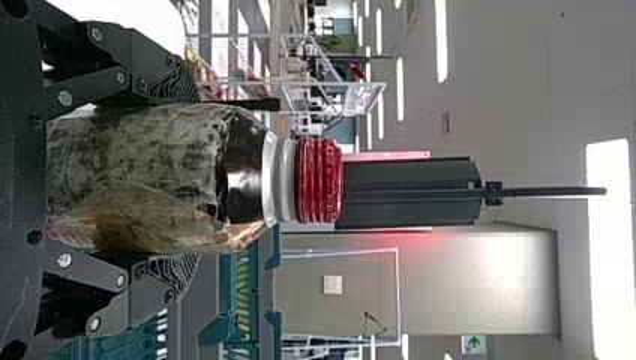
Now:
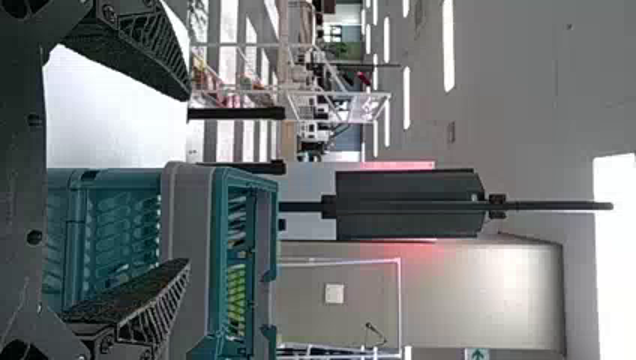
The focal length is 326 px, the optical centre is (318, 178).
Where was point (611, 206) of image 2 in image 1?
[604, 191]
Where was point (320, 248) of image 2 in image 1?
[317, 239]
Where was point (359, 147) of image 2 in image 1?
[352, 140]
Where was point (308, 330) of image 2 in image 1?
[308, 321]
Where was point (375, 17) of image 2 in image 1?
[367, 9]
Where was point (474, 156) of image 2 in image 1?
[469, 146]
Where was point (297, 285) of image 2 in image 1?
[296, 277]
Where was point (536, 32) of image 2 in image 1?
[528, 20]
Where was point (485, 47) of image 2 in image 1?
[478, 36]
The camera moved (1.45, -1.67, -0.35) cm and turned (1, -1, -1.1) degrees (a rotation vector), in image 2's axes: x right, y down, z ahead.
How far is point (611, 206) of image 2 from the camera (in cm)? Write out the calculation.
In image 1: (604, 191)
Lens distortion: small
Corrected for the turn = (604, 191) rotated by (-1, 1, 1.1) degrees = (614, 203)
Shift in x = 614 - 611 = 3 px, too small to triangulate
Depth ≈ 150.8 cm
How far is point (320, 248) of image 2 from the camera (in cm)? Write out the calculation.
In image 1: (317, 239)
Lens distortion: small
Corrected for the turn = (317, 239) rotated by (-1, 1, 1.1) degrees = (321, 245)
Shift in y = 245 - 248 = -3 px, too small to triangulate
Depth ≈ 229.2 cm
